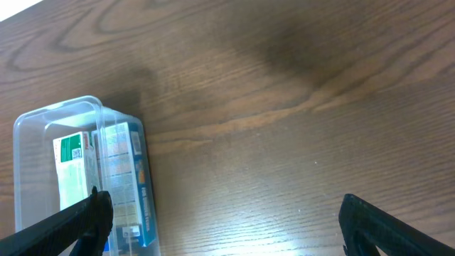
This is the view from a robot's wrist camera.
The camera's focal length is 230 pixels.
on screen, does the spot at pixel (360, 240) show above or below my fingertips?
below
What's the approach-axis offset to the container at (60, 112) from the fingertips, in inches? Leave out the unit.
7.6
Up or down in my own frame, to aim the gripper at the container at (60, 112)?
down
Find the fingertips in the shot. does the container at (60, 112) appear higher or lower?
higher
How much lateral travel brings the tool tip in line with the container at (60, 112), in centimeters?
left by 20.6
